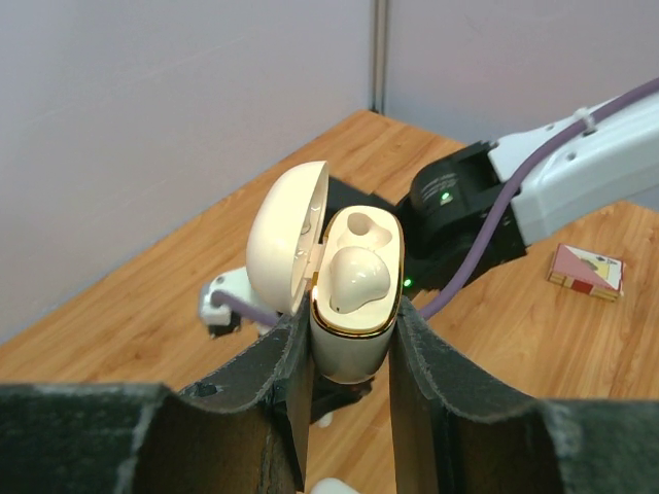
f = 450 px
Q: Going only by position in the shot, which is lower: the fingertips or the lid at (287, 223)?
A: The fingertips.
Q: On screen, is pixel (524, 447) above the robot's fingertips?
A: No.
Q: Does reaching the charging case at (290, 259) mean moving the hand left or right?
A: Left.
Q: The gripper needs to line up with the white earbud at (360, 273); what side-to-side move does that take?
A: 0.2 cm right.
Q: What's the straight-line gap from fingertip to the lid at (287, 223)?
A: Approximately 5.4 cm.
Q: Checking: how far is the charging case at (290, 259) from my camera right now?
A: Approximately 9.9 cm.
